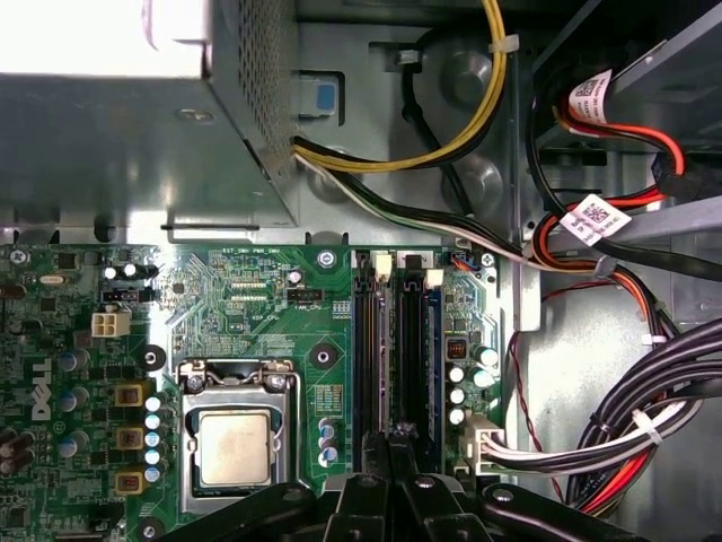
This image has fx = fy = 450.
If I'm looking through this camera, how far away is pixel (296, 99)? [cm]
19 cm
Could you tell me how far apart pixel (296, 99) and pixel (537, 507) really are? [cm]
17 cm
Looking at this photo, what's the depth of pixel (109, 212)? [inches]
7 in
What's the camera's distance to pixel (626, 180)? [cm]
21 cm
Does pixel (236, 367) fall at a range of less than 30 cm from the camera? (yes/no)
yes
